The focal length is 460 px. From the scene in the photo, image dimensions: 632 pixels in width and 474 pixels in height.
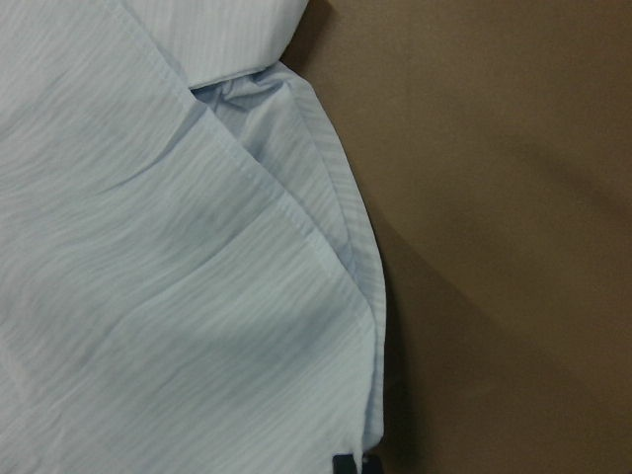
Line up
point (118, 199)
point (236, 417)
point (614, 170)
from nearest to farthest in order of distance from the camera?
1. point (614, 170)
2. point (236, 417)
3. point (118, 199)

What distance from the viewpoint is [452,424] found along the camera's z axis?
17.7 centimetres

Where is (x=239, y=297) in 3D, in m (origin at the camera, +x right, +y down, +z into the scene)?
(-0.033, 0.026, 0.192)

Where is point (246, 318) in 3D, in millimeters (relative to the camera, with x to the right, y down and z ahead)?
(-29, 35, 190)

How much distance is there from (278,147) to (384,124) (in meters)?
0.045

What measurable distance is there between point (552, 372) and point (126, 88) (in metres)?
0.221

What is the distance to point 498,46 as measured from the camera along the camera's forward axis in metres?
0.174

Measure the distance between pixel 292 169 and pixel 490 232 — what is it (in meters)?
0.084

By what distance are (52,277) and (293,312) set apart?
11.6 centimetres

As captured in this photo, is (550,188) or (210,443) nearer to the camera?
(550,188)

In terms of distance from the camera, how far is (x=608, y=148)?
162 mm

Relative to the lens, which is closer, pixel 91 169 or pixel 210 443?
pixel 210 443

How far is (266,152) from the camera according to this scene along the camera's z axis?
196mm

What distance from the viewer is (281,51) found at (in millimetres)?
191

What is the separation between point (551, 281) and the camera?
0.167 m

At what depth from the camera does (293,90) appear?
192mm

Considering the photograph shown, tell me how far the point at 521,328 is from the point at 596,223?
0.046m

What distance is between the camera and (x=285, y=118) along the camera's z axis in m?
0.193

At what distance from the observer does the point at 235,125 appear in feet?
0.663

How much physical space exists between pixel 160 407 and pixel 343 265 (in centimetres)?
10.2

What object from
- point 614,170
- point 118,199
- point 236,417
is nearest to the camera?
point 614,170

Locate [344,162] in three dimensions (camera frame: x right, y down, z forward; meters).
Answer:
(0.011, -0.031, 0.191)

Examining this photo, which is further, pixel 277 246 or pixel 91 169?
pixel 91 169
